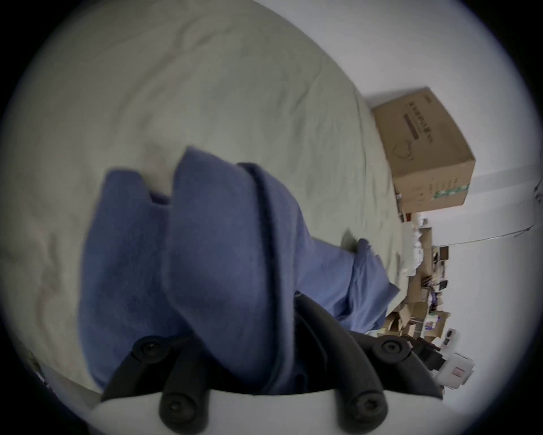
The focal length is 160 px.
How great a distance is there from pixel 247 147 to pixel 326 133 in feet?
0.55

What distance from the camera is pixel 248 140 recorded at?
134 mm

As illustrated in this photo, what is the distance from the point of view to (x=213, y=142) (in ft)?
0.37

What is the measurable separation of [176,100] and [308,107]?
0.653 feet

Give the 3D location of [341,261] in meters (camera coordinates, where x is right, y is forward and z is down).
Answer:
(0.084, 0.178, 0.052)

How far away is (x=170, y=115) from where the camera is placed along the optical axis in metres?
0.09

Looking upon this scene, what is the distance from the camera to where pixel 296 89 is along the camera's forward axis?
0.20 meters

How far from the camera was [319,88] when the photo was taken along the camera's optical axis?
0.27 metres

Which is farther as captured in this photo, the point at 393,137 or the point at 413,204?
the point at 413,204

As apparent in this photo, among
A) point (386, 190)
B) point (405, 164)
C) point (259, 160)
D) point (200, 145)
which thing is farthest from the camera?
point (405, 164)

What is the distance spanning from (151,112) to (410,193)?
3.513ft

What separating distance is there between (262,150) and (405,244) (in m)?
0.87

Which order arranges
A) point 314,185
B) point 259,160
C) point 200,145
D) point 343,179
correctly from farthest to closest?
point 343,179, point 314,185, point 259,160, point 200,145

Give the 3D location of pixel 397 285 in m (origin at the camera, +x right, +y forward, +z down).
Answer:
(0.523, 0.501, 0.281)

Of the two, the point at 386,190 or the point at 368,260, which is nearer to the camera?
the point at 368,260

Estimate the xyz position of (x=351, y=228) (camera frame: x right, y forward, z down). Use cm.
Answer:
(12.7, 23.6, 1.7)

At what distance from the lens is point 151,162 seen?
83 mm

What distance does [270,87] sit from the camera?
0.542 ft

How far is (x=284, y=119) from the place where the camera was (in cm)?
17.0

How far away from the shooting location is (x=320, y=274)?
0.15m

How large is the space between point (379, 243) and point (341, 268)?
252 millimetres

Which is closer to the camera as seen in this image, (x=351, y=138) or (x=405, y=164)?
(x=351, y=138)

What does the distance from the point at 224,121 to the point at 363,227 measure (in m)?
0.28
